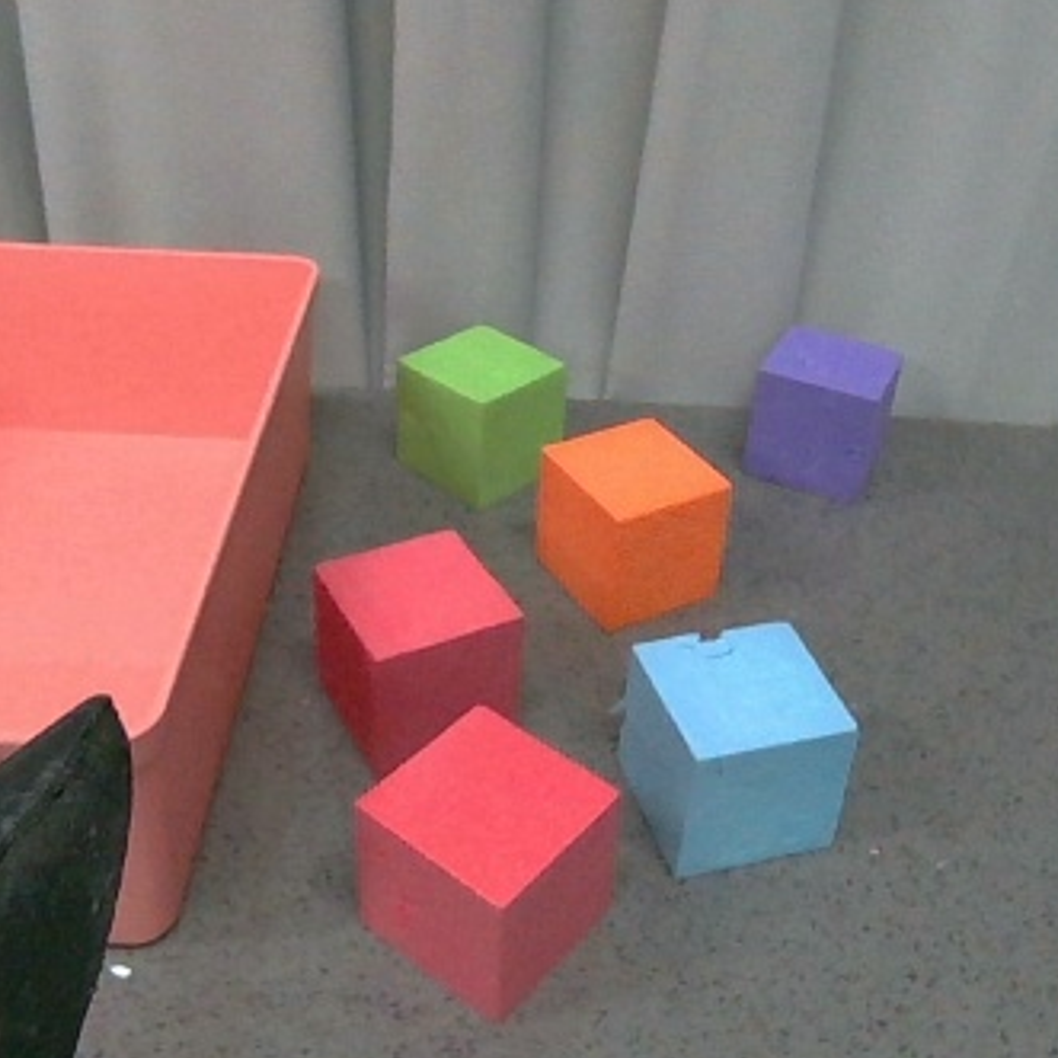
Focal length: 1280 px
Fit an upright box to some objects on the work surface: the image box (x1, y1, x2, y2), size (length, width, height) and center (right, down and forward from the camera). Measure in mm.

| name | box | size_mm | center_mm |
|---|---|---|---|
| pink cube | [355, 706, 620, 1020] | [62, 59, 58] | [-13, 109, 405] |
| light blue cube | [620, 623, 860, 879] | [65, 60, 58] | [69, 81, 454] |

